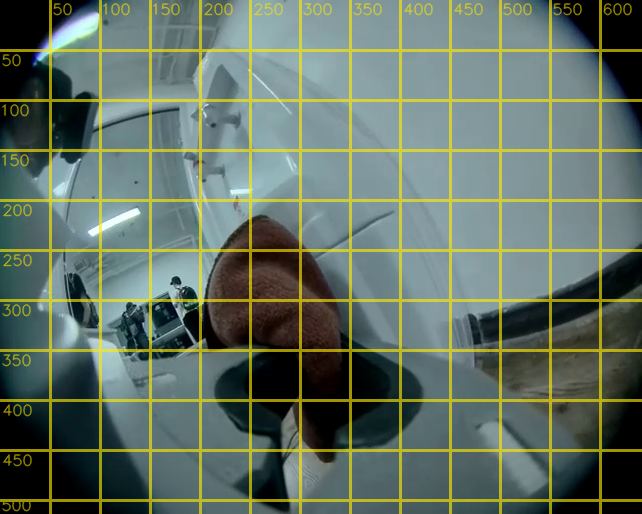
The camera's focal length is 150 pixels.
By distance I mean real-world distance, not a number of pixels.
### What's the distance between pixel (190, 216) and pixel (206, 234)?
around 383 cm

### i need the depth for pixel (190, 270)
around 326 cm

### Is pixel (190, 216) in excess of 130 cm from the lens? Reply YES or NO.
YES

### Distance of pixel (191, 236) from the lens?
around 347 cm

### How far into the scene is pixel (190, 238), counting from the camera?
around 345 cm

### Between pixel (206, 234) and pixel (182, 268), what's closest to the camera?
pixel (206, 234)

